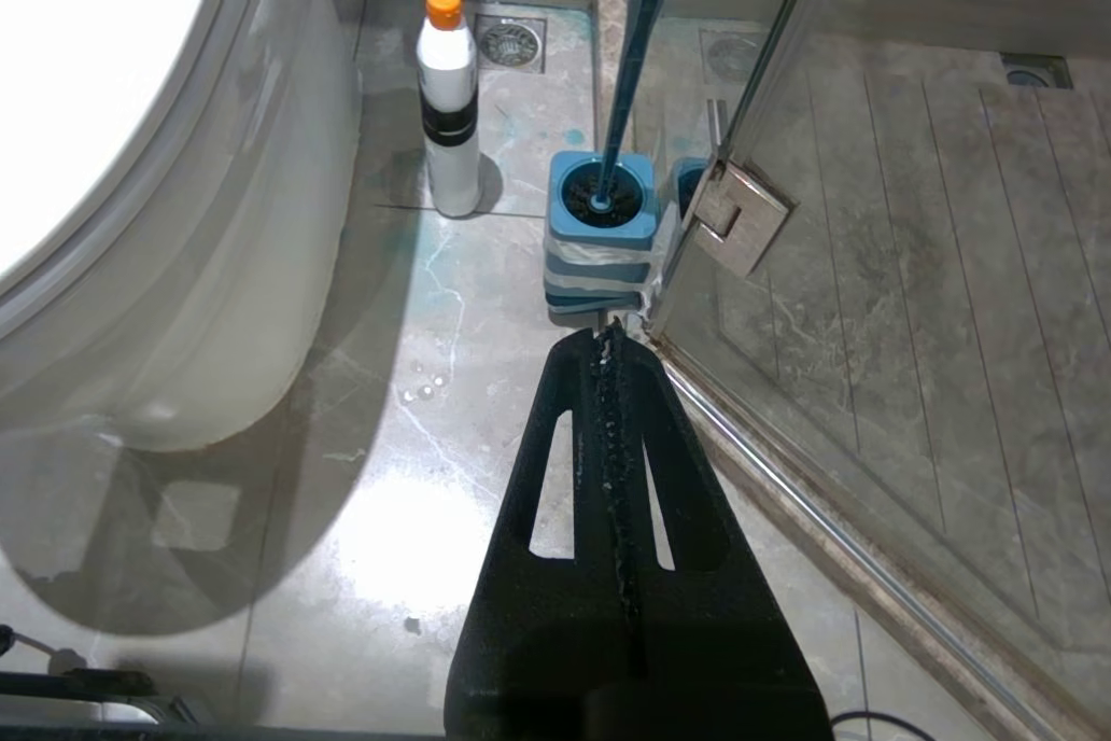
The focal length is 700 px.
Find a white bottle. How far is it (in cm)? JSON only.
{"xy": [446, 52], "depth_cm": 63.7}
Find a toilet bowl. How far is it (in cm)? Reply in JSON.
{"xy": [101, 143], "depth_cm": 29.4}
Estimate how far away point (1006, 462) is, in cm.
50.3
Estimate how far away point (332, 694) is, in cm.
63.5
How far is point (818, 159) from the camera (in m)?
0.45
